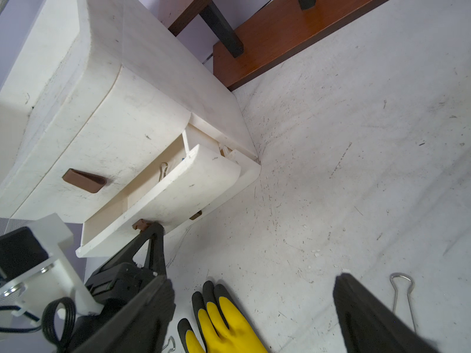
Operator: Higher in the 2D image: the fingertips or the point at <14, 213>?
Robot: the point at <14, 213>
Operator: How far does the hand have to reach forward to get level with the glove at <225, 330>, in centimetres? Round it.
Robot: 9 centimetres
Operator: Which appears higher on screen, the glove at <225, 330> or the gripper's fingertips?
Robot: the gripper's fingertips
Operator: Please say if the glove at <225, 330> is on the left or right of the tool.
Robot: left
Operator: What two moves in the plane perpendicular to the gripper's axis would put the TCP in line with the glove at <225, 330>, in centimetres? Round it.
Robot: 4 centimetres to the left, then 22 centimetres down
